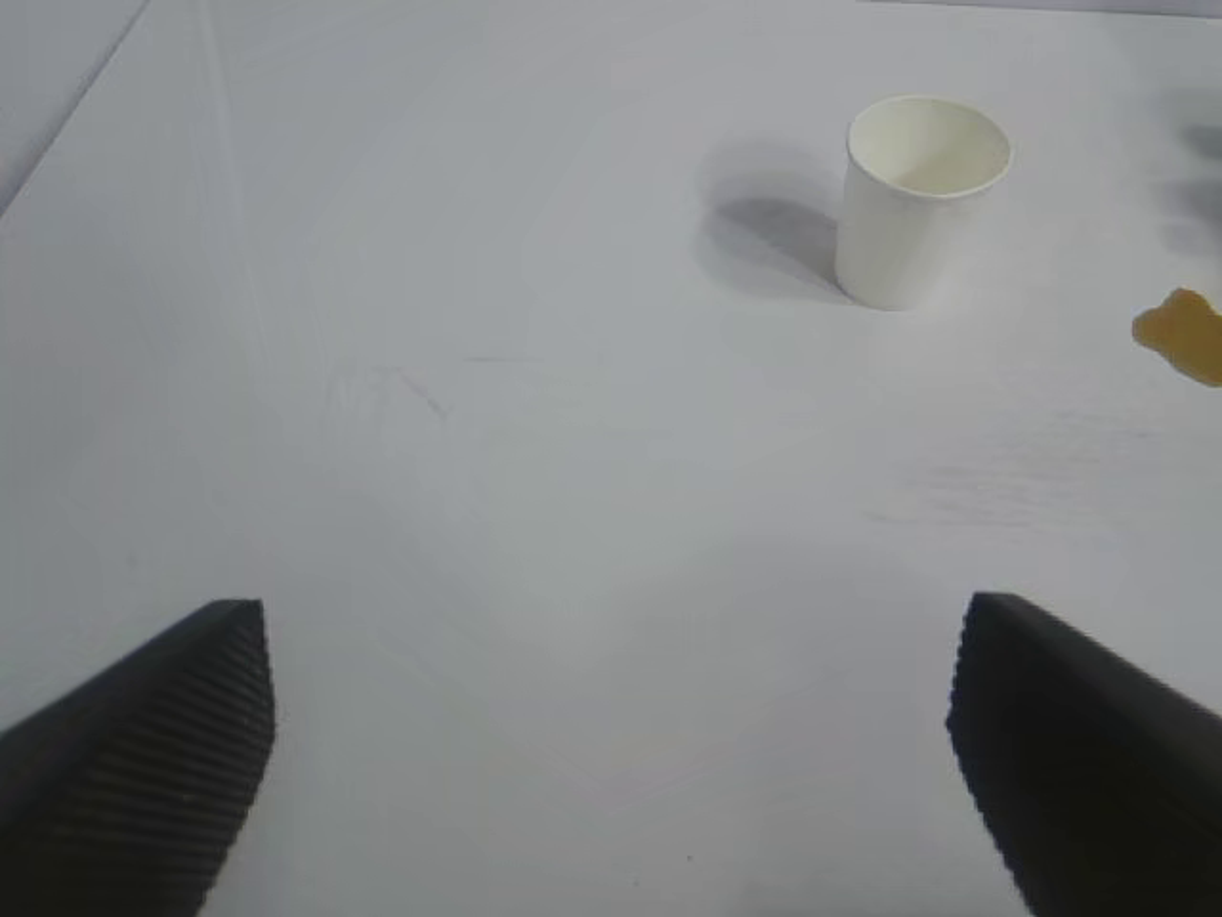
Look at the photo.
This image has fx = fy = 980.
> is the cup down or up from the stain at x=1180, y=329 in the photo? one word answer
Up.
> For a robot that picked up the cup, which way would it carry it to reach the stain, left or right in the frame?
Right.
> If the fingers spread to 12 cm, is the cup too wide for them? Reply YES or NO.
NO.
